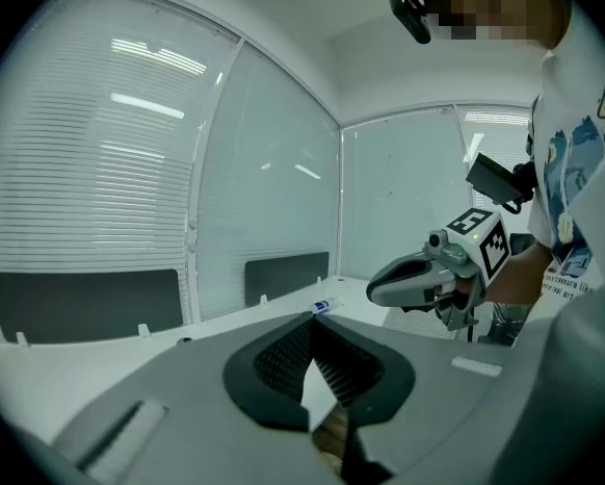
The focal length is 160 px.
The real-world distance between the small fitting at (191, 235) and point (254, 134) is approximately 609 millimeters.
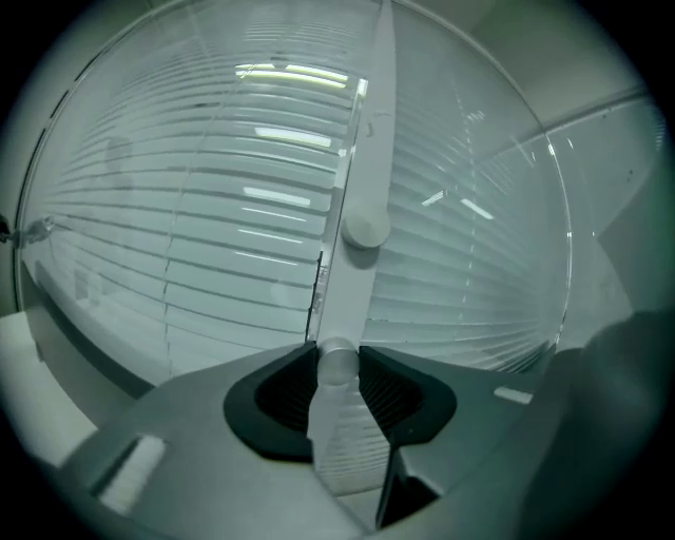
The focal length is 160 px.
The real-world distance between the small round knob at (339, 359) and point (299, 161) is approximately 156 millimeters.
